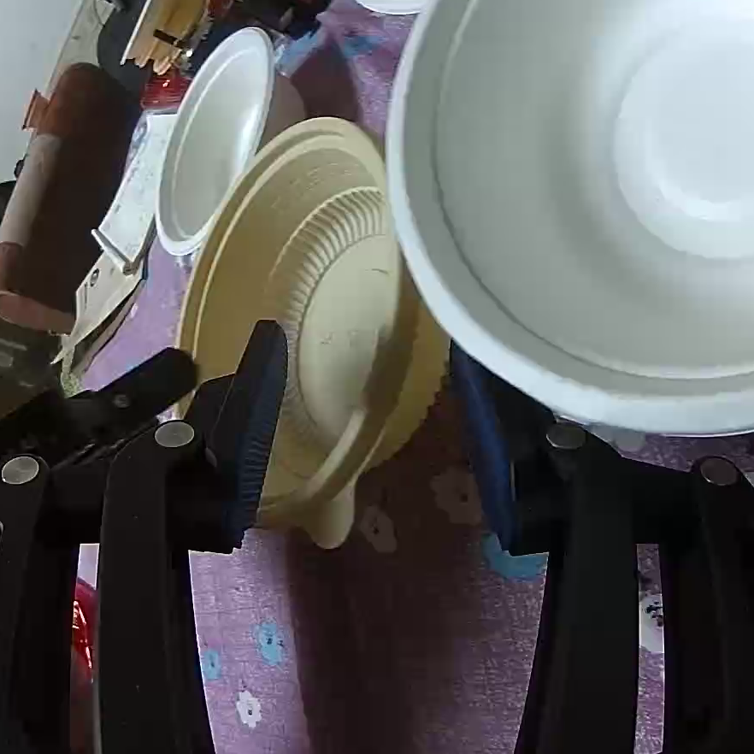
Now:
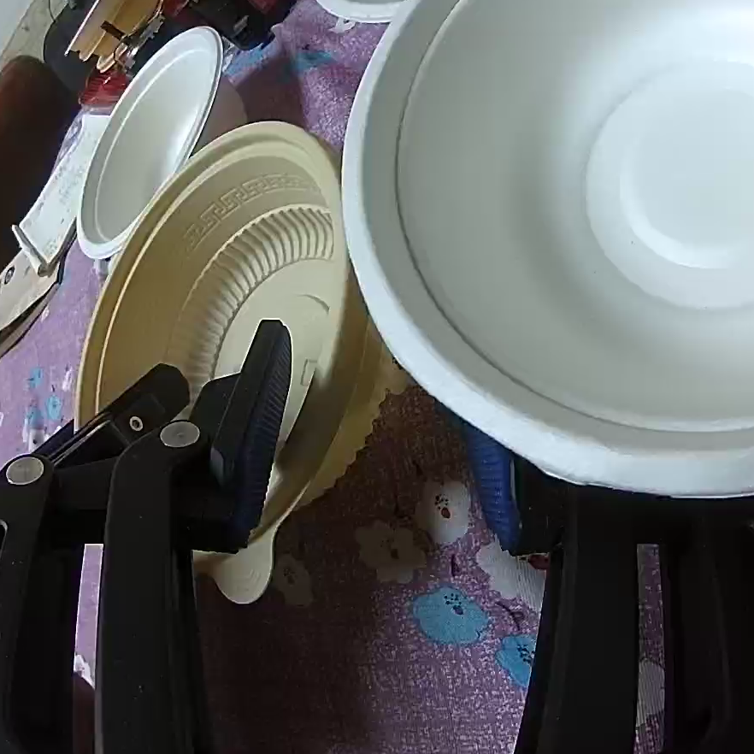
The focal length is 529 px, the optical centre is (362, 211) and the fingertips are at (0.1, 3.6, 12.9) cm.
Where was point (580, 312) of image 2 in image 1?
[608, 271]
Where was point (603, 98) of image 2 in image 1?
[624, 64]
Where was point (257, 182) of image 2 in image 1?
[319, 171]
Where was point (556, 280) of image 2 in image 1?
[587, 250]
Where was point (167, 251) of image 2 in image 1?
[244, 241]
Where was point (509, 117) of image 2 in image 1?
[538, 98]
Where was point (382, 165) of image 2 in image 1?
[421, 152]
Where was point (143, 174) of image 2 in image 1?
[214, 171]
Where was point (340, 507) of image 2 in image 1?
[419, 457]
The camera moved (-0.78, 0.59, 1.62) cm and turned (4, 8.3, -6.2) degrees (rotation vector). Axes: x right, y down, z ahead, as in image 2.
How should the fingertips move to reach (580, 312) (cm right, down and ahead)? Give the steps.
Same point in image 1: (608, 271)
Lens distortion: too large to triangulate
Depth by eye ≈ 11.0 cm
Right of the camera ≈ 4.9 cm
Down from the camera ≈ 2.3 cm
From the fingertips = (right, down, depth) - fingertips = (4.9, 2.3, 11.0) - (0.1, 3.6, 12.9) = (4.8, -1.3, -1.9) cm
Between the fingers? no
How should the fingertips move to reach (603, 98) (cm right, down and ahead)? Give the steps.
Same point in image 1: (624, 64)
Lens distortion: too large to triangulate
Depth by eye ≈ 14.0 cm
Right of the camera ≈ 7.0 cm
Down from the camera ≈ -3.3 cm
From the fingertips = (right, down, depth) - fingertips = (7.0, -3.3, 14.0) - (0.1, 3.6, 12.9) = (6.9, -6.9, 1.1) cm
Between the fingers? no
